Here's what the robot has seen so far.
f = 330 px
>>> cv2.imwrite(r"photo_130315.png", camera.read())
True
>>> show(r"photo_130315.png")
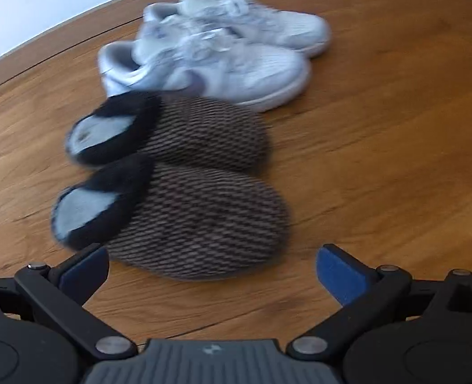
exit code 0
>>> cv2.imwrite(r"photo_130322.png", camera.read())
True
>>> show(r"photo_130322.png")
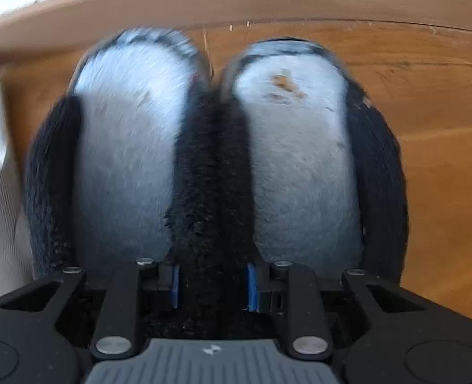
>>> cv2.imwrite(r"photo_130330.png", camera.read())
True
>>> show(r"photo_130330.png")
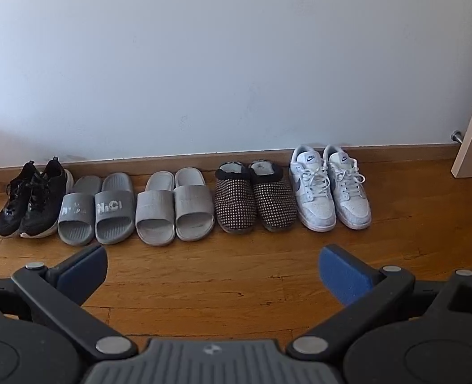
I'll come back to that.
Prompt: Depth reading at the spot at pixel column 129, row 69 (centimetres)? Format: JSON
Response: {"answer_cm": 68.0}

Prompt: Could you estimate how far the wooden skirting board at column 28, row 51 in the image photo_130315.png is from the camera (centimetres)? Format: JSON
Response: {"answer_cm": 48.1}

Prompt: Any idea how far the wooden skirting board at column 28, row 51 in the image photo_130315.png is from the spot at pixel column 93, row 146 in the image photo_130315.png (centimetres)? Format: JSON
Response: {"answer_cm": 35.4}

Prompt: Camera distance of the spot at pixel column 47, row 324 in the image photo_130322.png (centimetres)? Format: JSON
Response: {"answer_cm": 6.3}

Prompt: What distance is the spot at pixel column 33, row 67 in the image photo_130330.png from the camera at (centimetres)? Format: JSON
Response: {"answer_cm": 64.9}

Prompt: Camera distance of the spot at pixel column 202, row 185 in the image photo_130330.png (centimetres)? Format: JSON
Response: {"answer_cm": 84.9}

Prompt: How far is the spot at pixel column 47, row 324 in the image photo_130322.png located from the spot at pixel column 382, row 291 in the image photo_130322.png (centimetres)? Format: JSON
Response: {"answer_cm": 8.8}

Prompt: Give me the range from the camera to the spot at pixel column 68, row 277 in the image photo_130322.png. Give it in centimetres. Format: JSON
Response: {"answer_cm": 8.5}

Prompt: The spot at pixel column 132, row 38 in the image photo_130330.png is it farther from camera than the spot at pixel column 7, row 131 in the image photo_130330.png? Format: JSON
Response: {"answer": false}

